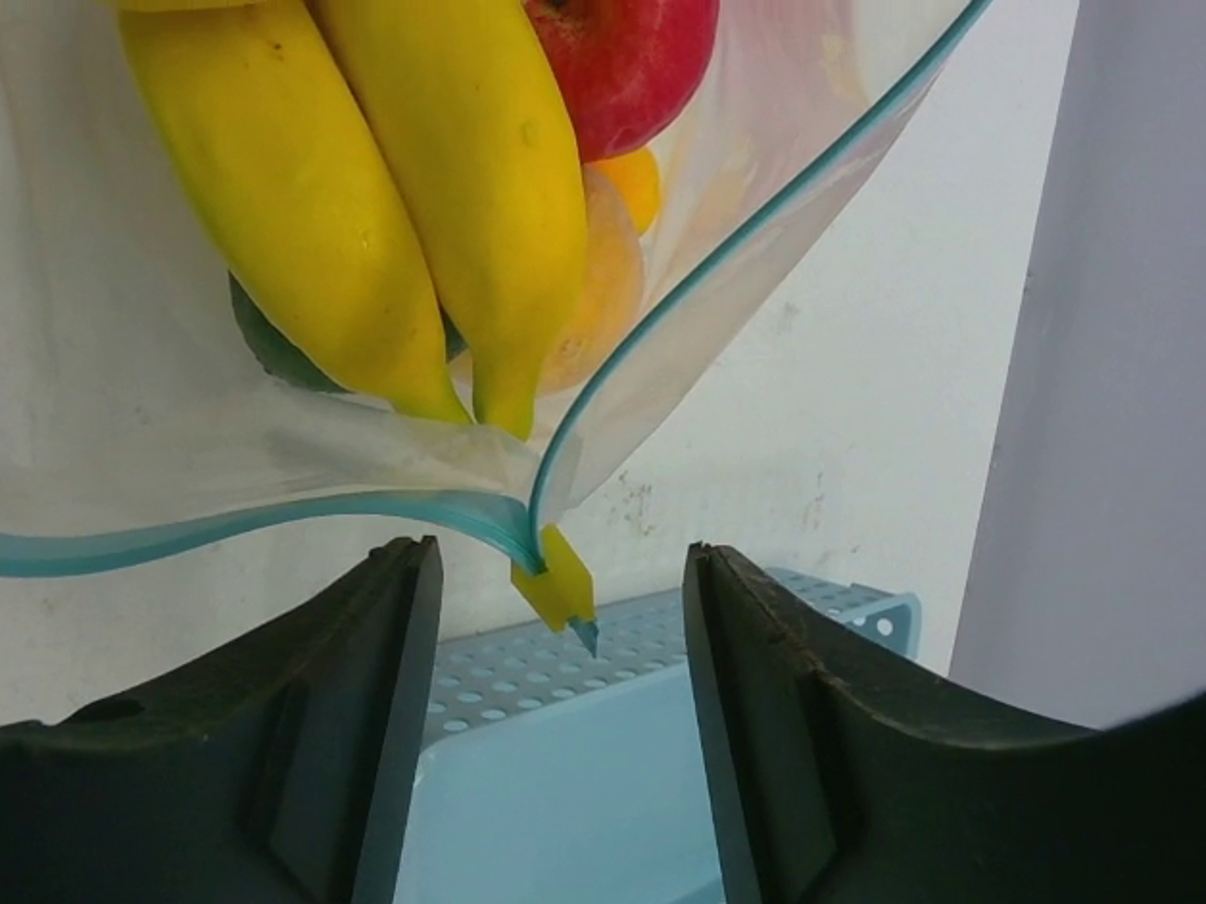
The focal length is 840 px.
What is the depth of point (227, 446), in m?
0.285
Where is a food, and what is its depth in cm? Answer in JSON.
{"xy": [256, 116], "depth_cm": 13.6}
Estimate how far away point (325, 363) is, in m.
0.155
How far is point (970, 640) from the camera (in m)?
0.660
